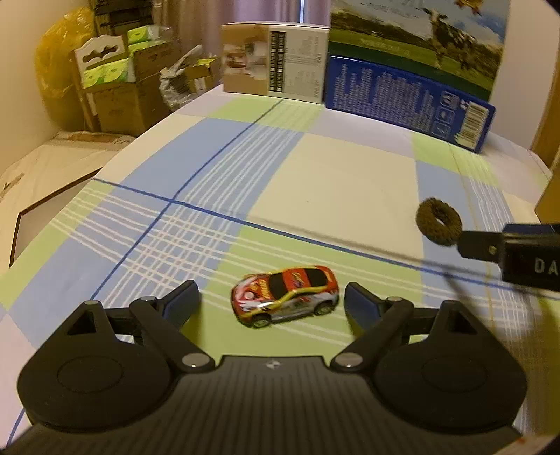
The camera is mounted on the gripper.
Input: Give the range difference of point (126,26) relative to point (335,81). A rough figure will do.
Output: 0.72 m
Input: Farther one, point (65,130) or point (158,230)?
Output: point (65,130)
Input: distance camera point (459,91)
A rough figure will do.
Output: 0.28 m
Input: Compute the depth of point (258,294) in camera coordinates. A rough figure will do.
Output: 0.14 m
Input: How far back from the lens is point (199,223)? A rough figure will do.
Output: 0.20 m
